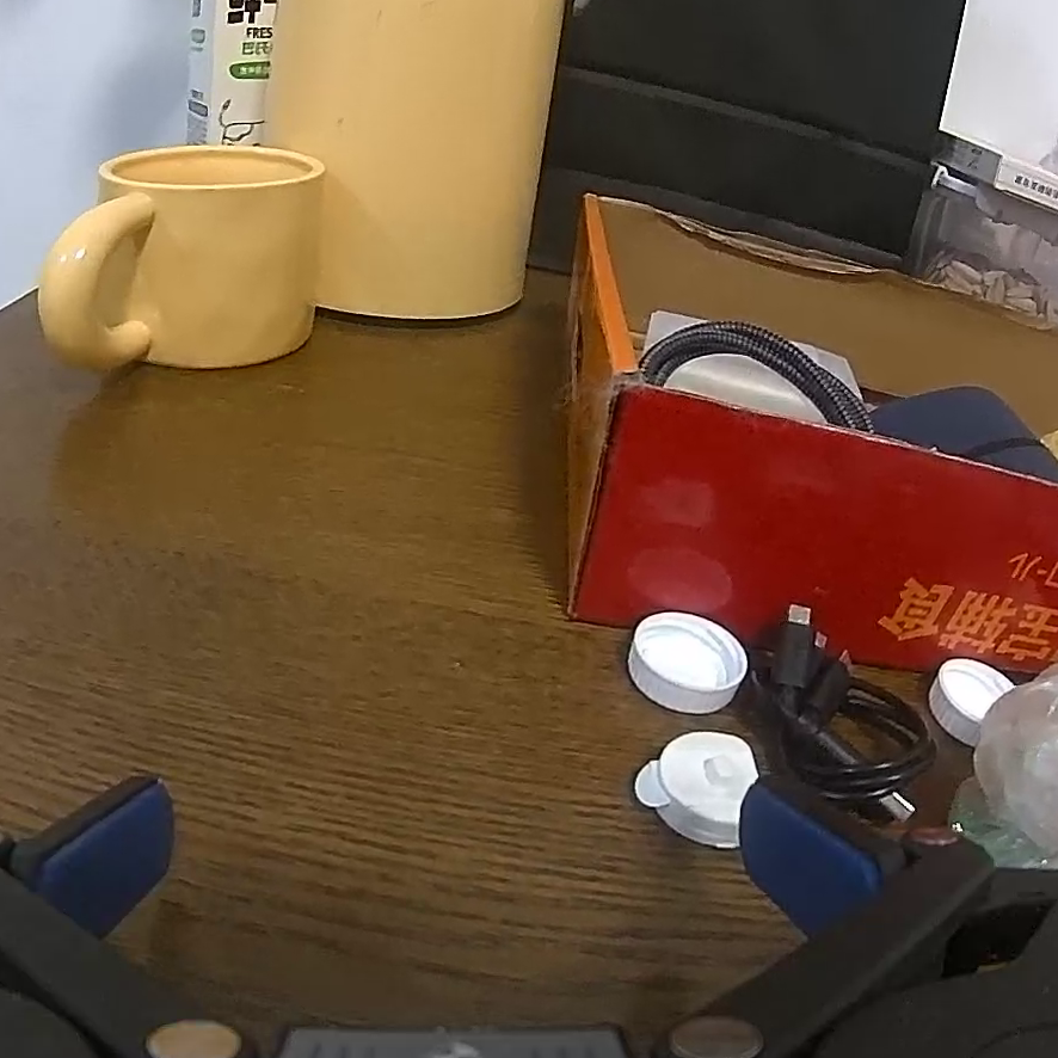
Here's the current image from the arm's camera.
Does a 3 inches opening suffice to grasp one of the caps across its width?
yes
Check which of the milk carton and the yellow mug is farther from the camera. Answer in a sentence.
Of the milk carton and the yellow mug, the more remote from the camera is the milk carton.
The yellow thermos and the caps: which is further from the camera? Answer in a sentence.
As for the yellow thermos and the caps, the farther away is the yellow thermos.
